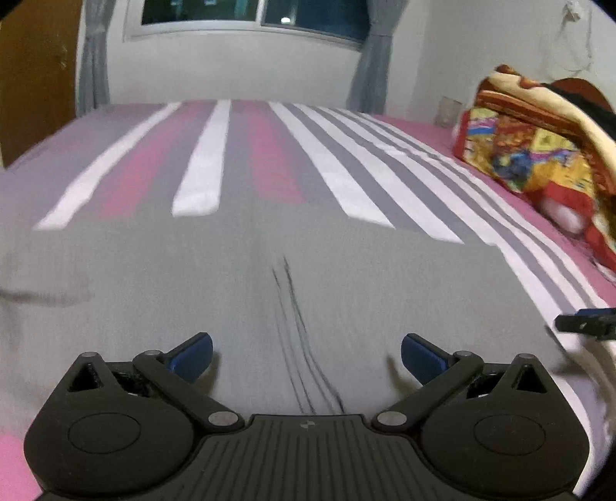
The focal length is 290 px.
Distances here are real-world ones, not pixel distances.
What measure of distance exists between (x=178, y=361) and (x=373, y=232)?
0.248m

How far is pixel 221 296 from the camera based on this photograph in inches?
7.98

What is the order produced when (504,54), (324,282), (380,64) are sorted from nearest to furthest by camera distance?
1. (324,282)
2. (504,54)
3. (380,64)

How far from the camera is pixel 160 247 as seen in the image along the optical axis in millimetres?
233

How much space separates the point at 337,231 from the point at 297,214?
0.157 ft

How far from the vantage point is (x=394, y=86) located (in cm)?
167.7

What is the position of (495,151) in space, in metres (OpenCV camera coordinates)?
(0.573, -0.342, 0.701)

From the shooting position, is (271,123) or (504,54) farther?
(504,54)

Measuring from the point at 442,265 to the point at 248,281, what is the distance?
0.639 feet

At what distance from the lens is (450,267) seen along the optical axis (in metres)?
0.277

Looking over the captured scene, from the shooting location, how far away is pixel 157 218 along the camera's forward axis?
10.64 inches

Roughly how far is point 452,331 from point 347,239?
5.27 inches

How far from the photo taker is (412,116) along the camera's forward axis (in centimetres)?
181.0

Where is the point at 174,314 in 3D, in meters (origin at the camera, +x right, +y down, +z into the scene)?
(-0.093, 0.035, 0.182)

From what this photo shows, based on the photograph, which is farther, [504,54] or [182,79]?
[182,79]

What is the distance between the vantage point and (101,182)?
0.337 m

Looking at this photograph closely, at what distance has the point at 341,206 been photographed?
1.191 feet

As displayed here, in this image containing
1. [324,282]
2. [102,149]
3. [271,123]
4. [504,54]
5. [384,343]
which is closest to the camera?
[384,343]

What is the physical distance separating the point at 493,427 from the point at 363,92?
1.951 metres

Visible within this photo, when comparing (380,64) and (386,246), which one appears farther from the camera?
(380,64)

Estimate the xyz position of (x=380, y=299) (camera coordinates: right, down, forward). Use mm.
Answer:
(58, 29, 227)

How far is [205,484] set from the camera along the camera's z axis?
0.038 m

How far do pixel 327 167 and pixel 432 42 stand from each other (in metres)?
1.826
